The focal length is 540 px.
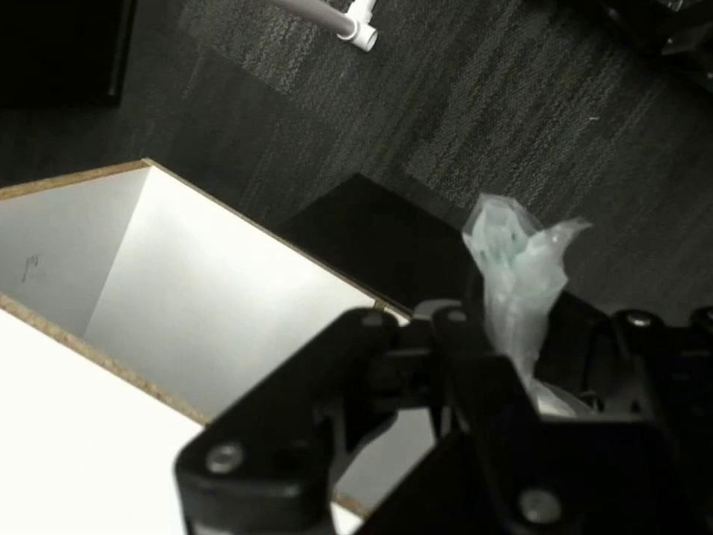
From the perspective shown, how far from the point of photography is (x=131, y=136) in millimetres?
1166

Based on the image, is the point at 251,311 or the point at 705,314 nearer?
the point at 705,314

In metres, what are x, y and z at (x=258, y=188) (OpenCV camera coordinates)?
(-0.201, -0.163, 1.141)

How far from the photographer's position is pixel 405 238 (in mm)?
854

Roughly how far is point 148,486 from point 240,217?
33.1cm

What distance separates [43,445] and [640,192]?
3.240 ft

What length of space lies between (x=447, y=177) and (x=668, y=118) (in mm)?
404

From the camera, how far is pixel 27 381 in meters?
0.350

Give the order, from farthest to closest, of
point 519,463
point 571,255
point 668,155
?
point 571,255, point 668,155, point 519,463

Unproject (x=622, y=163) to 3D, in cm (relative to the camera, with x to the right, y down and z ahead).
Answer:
(48.9, -19.3, 97.2)

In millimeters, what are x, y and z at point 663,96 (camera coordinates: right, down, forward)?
(540, -300, 923)

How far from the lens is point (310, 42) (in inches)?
40.56

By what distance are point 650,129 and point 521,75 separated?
25.1 centimetres

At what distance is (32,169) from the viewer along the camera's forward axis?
1.236 meters

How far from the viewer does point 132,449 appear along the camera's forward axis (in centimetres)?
34.9

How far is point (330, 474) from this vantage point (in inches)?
3.87

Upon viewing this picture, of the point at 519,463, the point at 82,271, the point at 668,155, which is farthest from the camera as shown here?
the point at 668,155

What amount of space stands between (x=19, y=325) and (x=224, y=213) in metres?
0.303

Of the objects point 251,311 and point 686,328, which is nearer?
point 686,328

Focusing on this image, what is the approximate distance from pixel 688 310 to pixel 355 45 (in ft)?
2.697

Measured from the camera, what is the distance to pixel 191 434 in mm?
335

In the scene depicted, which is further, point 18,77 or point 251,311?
point 18,77

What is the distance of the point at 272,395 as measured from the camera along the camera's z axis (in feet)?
0.323
